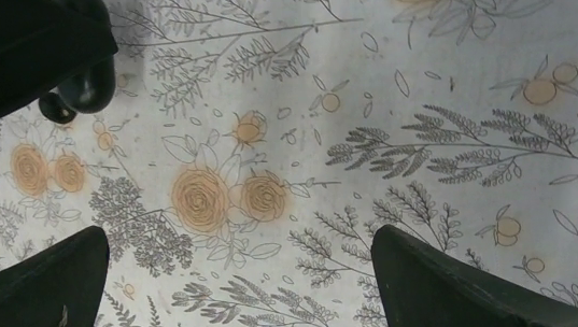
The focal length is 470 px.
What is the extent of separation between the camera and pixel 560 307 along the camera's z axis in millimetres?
88

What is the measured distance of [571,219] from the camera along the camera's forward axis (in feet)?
0.68

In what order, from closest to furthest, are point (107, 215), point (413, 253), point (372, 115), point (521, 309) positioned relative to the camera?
point (521, 309)
point (413, 253)
point (372, 115)
point (107, 215)

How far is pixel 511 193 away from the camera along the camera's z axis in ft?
0.70

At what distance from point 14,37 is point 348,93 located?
15.5 centimetres

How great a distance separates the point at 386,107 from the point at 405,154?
24 mm

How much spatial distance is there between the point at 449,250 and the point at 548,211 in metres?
0.04

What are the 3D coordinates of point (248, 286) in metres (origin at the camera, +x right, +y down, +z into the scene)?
(-0.025, 0.073, 0.273)

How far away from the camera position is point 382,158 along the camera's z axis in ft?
0.76

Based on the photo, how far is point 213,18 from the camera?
0.25m

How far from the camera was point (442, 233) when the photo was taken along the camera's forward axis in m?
0.23

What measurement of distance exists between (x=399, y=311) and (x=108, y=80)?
0.20 meters

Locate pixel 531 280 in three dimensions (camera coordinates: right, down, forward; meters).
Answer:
(0.108, 0.053, 0.218)

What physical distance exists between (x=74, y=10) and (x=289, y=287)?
186 millimetres

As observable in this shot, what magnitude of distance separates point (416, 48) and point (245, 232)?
0.13 metres

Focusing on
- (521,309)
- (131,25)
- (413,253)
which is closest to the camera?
(521,309)

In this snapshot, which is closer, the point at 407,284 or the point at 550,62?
the point at 407,284

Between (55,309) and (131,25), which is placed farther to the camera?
(131,25)

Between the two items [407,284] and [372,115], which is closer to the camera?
[407,284]

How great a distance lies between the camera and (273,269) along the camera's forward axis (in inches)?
10.42

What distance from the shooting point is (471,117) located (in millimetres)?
216

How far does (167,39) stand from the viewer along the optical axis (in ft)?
0.87

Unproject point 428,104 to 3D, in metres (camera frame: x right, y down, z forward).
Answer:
(0.063, -0.027, 0.221)
